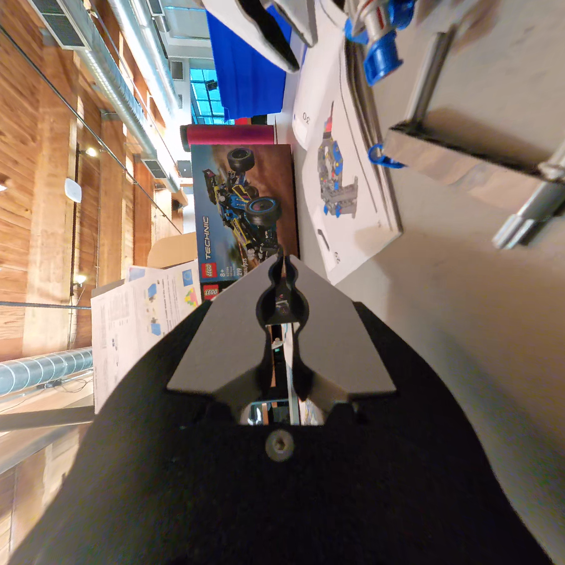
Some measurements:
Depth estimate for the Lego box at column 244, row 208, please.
about 13.0 in

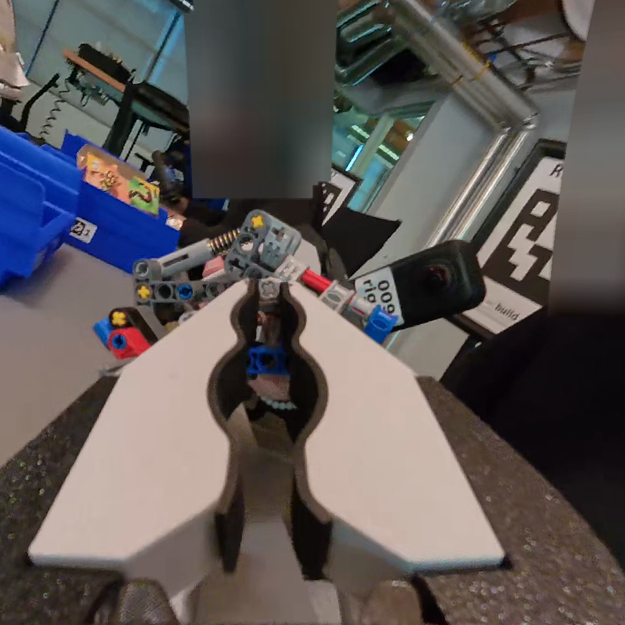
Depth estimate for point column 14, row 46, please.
about 44.4 in

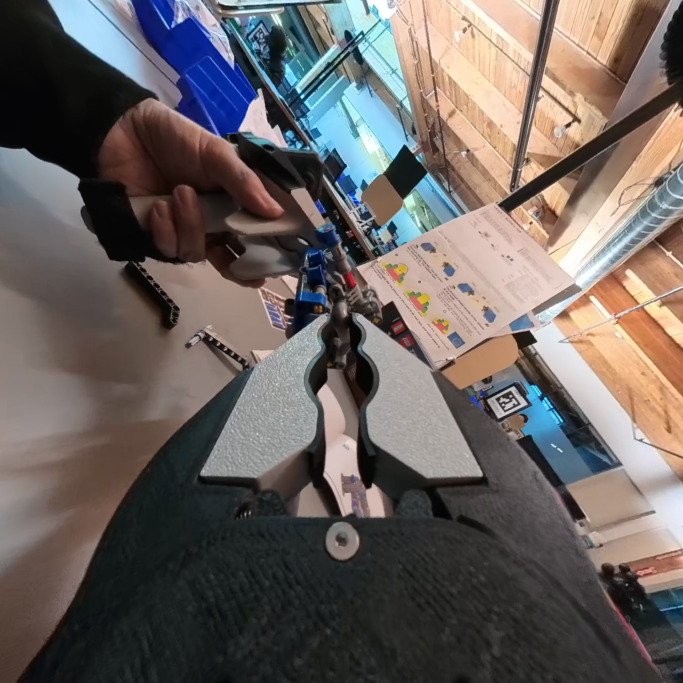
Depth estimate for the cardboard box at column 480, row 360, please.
about 22.3 in

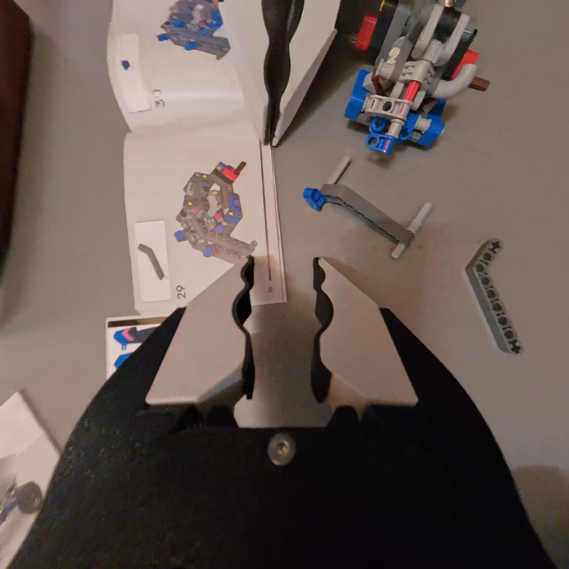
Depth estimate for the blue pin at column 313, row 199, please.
about 6.0 in

